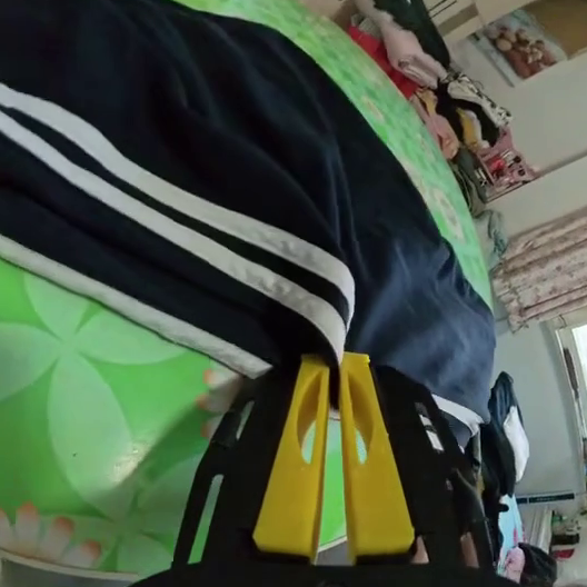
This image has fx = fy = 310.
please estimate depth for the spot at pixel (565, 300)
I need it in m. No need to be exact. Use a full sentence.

In camera coordinates, the spot at pixel (565, 300) has a depth of 1.7 m.

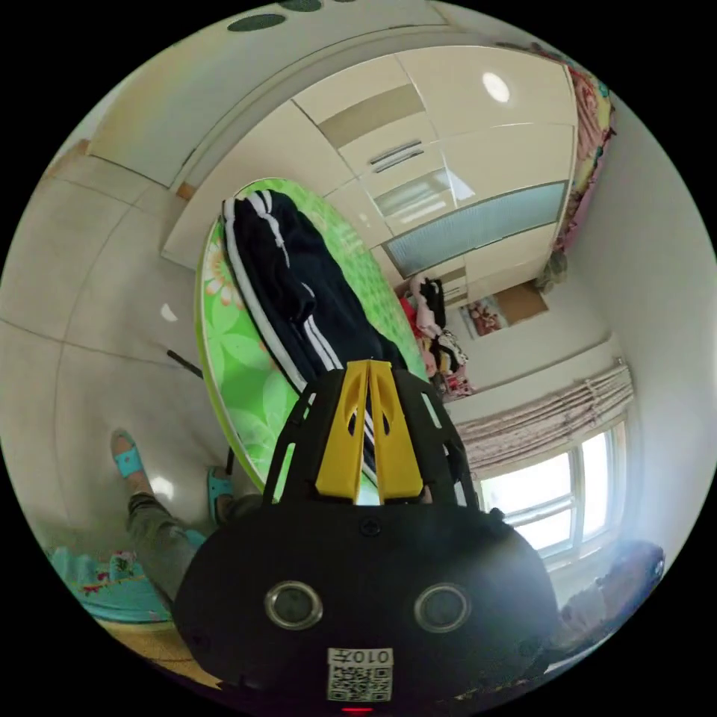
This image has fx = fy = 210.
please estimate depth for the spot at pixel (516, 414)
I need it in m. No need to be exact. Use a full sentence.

In camera coordinates, the spot at pixel (516, 414) has a depth of 2.0 m.

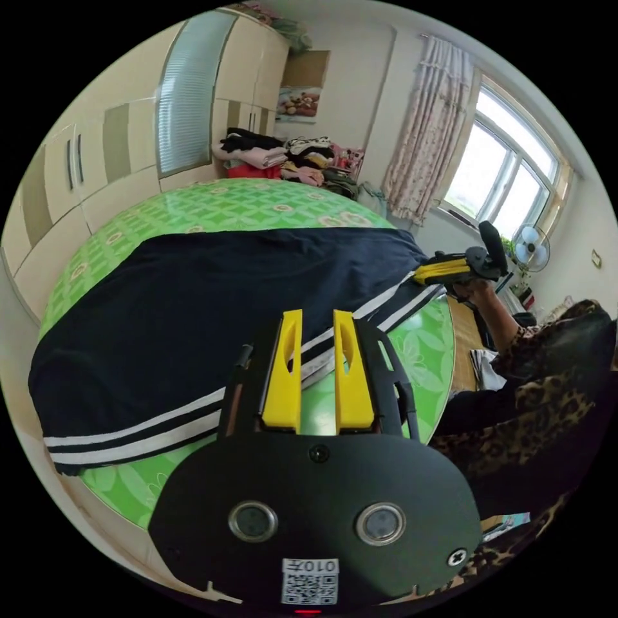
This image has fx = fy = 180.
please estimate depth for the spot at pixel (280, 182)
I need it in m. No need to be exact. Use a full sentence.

In camera coordinates, the spot at pixel (280, 182) has a depth of 0.8 m.

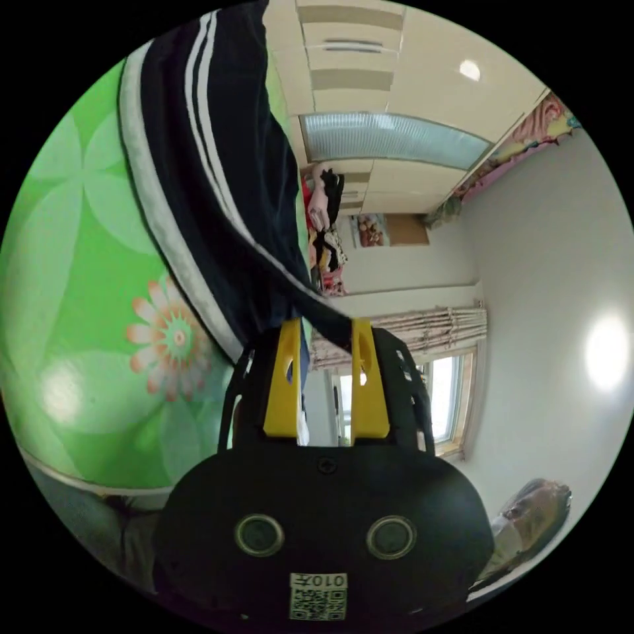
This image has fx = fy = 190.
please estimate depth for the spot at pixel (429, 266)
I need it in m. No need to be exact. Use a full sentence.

In camera coordinates, the spot at pixel (429, 266) has a depth of 2.5 m.

